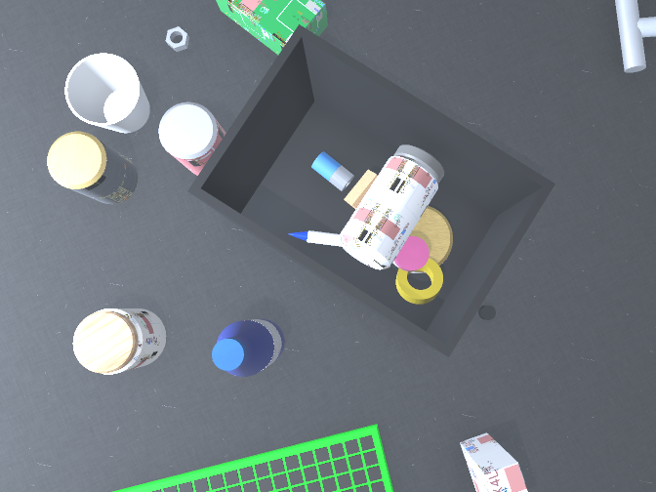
Next: the spot at [626, 64] or the jar seen at [391, 207], which is closer to the camera?
(A) the spot at [626, 64]
(B) the jar seen at [391, 207]

B

Would you say the cup seen at [107, 94] is behind the can seen at [92, 168], depth-wise, from the camera's view?
(A) No
(B) Yes

B

does the camera sit more than 400 mm from the nut seen at [174, 33]
(A) Yes
(B) No

A

Can you tell if the spot at [577, 411] is more than 600 mm away from the camera?
(A) Yes
(B) No

A

